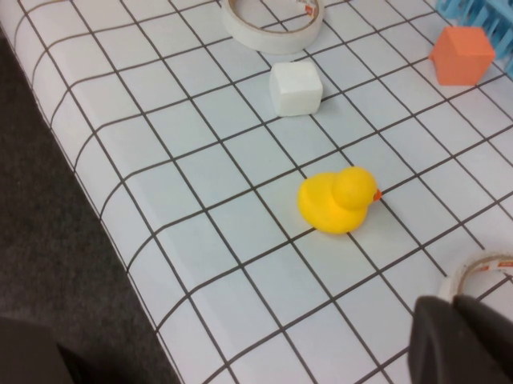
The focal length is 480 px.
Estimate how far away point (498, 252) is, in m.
0.330
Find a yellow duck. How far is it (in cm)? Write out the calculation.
Location: (337, 201)
Opposite edges: (299, 210), (377, 193)
Apparent size = √((377 − 299)² + (210 − 193)²) = 80 px
True size ≈ 5.5 cm
Distance = focal length × true size / apparent size = 480 × 5.5 / 80 = 33.0 cm
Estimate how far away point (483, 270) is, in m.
0.336
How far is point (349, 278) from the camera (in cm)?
33.2
